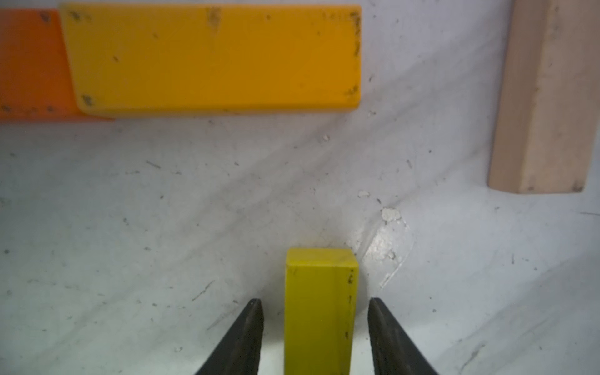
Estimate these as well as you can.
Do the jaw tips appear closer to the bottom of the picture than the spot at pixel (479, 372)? no
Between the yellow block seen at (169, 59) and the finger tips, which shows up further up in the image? the yellow block seen at (169, 59)
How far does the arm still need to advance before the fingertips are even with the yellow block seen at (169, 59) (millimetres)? approx. 13 mm
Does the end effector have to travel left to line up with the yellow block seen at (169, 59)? yes
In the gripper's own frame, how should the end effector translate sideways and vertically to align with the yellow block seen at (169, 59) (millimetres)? left: 44 mm, then up: 92 mm
